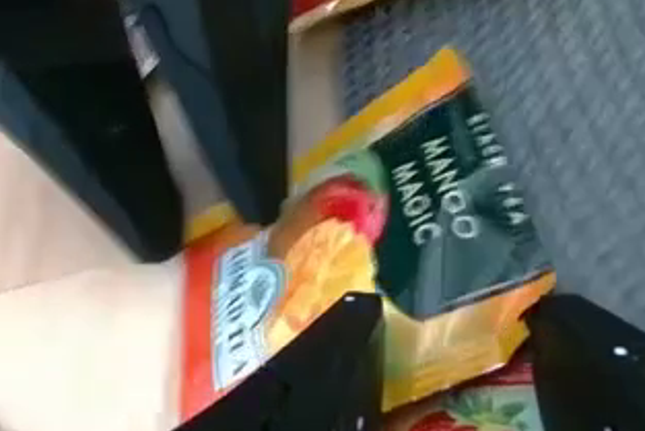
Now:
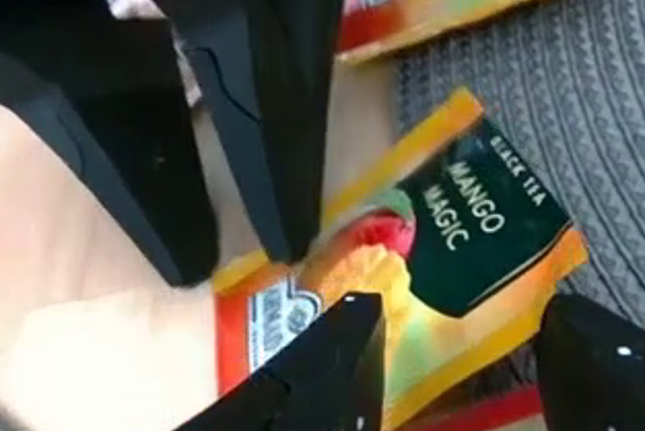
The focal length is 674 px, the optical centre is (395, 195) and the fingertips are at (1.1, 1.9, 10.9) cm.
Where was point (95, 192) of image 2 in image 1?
[47, 168]
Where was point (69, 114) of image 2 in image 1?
[14, 88]
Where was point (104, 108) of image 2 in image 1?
[51, 79]
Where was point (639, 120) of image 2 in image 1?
[584, 78]
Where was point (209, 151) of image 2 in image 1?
[166, 126]
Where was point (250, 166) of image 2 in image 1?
[210, 128]
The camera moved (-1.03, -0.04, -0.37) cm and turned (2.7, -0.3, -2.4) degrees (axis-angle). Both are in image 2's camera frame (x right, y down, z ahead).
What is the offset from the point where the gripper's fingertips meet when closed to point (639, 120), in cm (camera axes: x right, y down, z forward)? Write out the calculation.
Same point in image 1: (584, 78)
Lens distortion: small
Corrected for the turn = (584, 78) rotated by (-2.7, 0.3, 2.4) degrees = (591, 118)
Parallax in x = 591 - 639 = -48 px
Pixels from centre = 591 - 395 = 196 px
Depth = (focal length × move right - pixels from centre × move ahead) / parallax = (674 × (-1.03) - 196 × (-0.37)) / (-48) = (-694.22 - (-72.52)) / (-48) = -621.7 / (-48) = 13.0 cm
Right of the camera = (x - centre x) × depth / focal length = (639 - 395) × 13.0 / 674 = 4.7 cm
Down from the camera = (y - centre y) × depth / focal length = (120 - 195) × 13.0 / 674 = -1.4 cm
From the fingertips = (right, down, depth) - fingertips = (4.7, -1.4, 13.0) - (1.1, 1.9, 10.9) = (3.6, -3.3, 2.1) cm
Between the fingers? no
